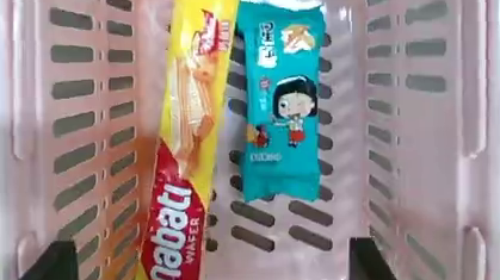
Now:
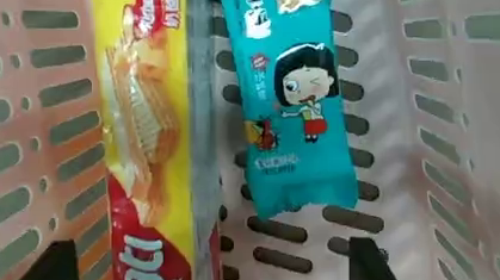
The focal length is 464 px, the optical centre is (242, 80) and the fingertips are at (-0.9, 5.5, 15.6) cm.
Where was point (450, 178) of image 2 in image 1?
[384, 182]
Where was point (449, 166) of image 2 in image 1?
[384, 174]
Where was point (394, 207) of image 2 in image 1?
[342, 208]
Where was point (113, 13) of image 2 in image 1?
[187, 35]
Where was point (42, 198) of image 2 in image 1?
[101, 154]
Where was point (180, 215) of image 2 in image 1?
[206, 175]
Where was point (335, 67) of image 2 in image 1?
[317, 95]
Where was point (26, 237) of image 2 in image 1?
[90, 178]
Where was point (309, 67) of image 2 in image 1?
[299, 93]
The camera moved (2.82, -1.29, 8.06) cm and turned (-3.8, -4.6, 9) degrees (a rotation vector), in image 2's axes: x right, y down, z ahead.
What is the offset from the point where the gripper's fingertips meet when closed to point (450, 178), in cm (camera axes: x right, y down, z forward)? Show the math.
Match in image 1: (384, 182)
Lens distortion: small
Without the rotation = (384, 182) rotated by (3.8, 4.6, -9) degrees = (436, 126)
Shift in y = 126 − 178 = -52 px
Pixels from centre = 126 − 80 = 46 px
Depth = (focal length × move down − pixels from centre × move ahead) / shift = (464 × (-1.29) − 46 × 8.06) / (-52) = (-598.56 − 370.76) / (-52) = -969.32 / (-52) = 18.6 cm
Right of the camera = (x − centre x) × depth / focal length = (450 − 242) × 18.6 / 464 = 8.3 cm
Down from the camera = (y − centre y) × depth / focal length = (178 − 80) × 18.6 / 464 = 3.9 cm
Offset = (right, down, depth) − fingertips = (8.3, 3.9, 18.6) − (-0.9, 5.5, 15.6) = (9.2, -1.6, 3.0) cm
If I closed now, would that point be between the fingertips? no
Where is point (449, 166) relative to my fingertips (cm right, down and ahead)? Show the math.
Match in image 1: (384, 174)
Lens distortion: small
Without the rotation = (384, 174) rotated by (3.8, 4.6, -9) degrees = (435, 118)
Shift in y = 118 − 166 = -48 px
Pixels from centre = 118 − 80 = 38 px
Depth = (focal length × move down − pixels from centre × move ahead) / shift = (464 × (-1.29) − 38 × 8.06) / (-48) = (-598.56 − 306.28) / (-48) = -904.84 / (-48) = 18.9 cm
Right of the camera = (x − centre x) × depth / focal length = (449 − 242) × 18.9 / 464 = 8.4 cm
Down from the camera = (y − centre y) × depth / focal length = (166 − 80) × 18.9 / 464 = 3.5 cm
Offset = (right, down, depth) − fingertips = (8.4, 3.5, 18.9) − (-0.9, 5.5, 15.6) = (9.3, -2.0, 3.3) cm
If I closed now, would that point be between the fingertips? no
